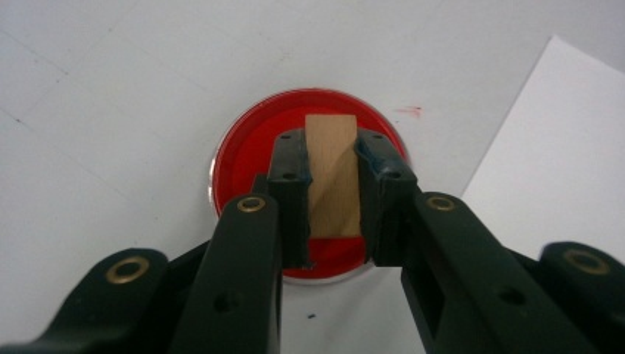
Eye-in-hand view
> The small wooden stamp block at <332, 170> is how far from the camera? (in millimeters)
99 millimeters
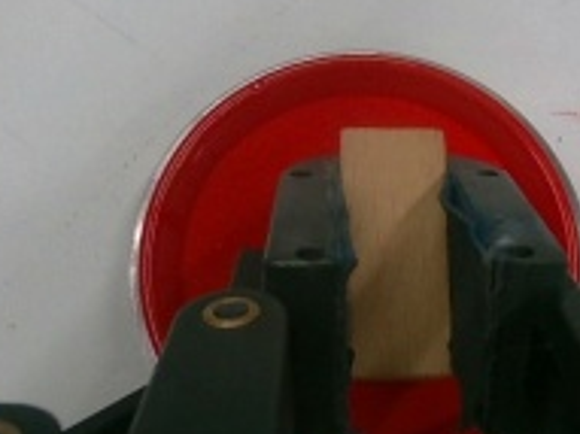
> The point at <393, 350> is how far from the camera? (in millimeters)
90 millimeters
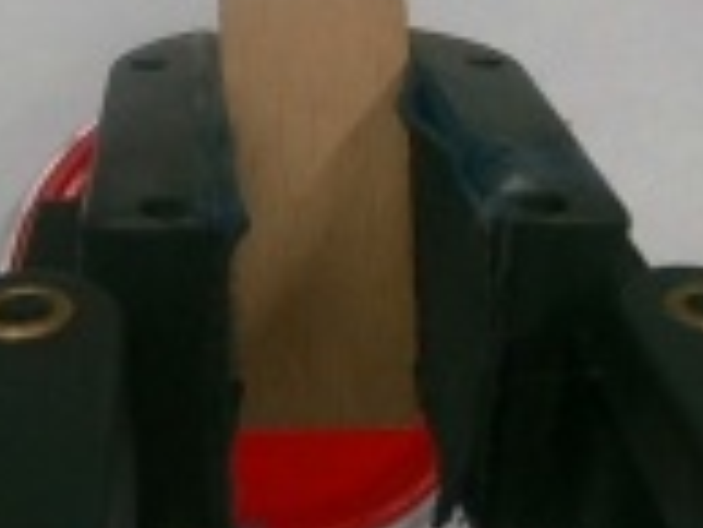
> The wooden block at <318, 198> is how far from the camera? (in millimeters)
97 millimeters
